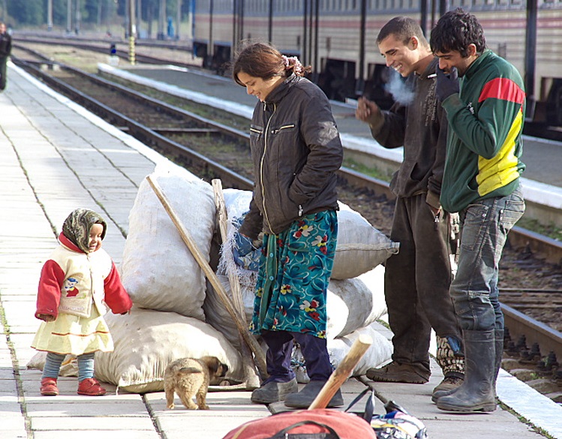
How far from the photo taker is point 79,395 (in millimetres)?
7715

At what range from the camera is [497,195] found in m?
7.34

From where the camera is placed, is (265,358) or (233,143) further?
(233,143)

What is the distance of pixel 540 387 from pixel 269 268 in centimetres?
257

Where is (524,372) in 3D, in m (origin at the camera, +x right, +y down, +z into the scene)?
(1.33, 0.83, 10.29)

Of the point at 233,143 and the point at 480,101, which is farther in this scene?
the point at 233,143

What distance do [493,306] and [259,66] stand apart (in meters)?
1.35

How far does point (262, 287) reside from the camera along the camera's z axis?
313 inches

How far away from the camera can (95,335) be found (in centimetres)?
779

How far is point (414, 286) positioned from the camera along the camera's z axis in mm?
8539

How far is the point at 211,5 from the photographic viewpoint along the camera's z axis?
67.7 metres

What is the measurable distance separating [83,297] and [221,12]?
58390 mm

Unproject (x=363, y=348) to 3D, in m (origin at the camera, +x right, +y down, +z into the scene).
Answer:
(0.21, 0.32, 4.70)

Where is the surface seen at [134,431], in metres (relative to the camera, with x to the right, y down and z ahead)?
(-0.52, 0.76, 6.73)

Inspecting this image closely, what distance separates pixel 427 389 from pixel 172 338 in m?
1.21

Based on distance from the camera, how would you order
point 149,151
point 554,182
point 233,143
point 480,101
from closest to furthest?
point 480,101
point 554,182
point 149,151
point 233,143

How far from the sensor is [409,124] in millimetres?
8234

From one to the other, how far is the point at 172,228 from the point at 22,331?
1387 millimetres

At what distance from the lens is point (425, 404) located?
7828 mm

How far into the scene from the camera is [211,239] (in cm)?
881

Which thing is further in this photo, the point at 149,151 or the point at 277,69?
the point at 149,151

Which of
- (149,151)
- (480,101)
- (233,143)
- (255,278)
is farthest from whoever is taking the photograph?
(233,143)

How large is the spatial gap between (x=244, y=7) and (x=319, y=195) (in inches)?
2056
